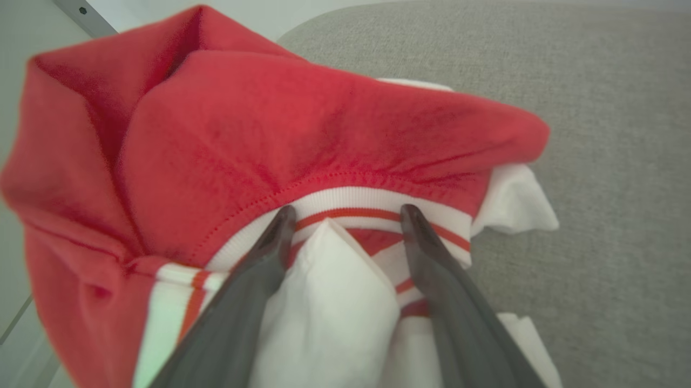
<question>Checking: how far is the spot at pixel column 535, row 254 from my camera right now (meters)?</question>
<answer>0.101</answer>
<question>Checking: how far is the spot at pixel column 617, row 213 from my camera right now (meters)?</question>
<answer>0.100</answer>
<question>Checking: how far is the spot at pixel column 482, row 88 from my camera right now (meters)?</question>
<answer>0.150</answer>
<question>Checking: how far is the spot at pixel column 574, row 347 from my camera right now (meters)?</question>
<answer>0.085</answer>
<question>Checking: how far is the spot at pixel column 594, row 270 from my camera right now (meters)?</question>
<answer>0.094</answer>
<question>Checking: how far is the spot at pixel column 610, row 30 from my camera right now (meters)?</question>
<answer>0.152</answer>
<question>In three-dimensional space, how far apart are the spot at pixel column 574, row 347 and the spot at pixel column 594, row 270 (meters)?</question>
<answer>0.029</answer>
